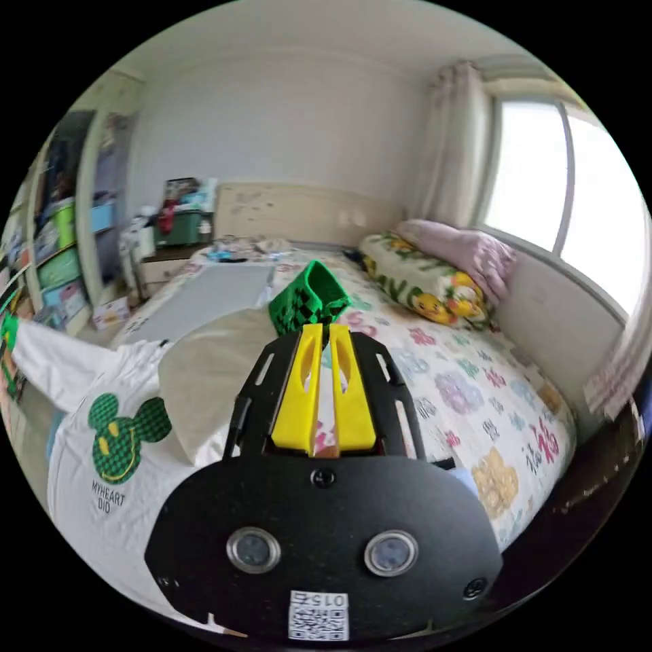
Does the surface at (346, 183) or the surface at (226, 248) sit farther from the camera?
the surface at (346, 183)
checking depth order, the surface at (255, 187) or the surface at (403, 311) nearer the camera?
the surface at (403, 311)
How far is the surface at (384, 217) from where the picture was taken? Measure in metres.
2.01m
The surface at (386, 252) vs the surface at (463, 348), which is nearer the lens?
the surface at (463, 348)
Give me the direct distance from the surface at (463, 348) to the surface at (403, 311). Measure in metres.
0.37m
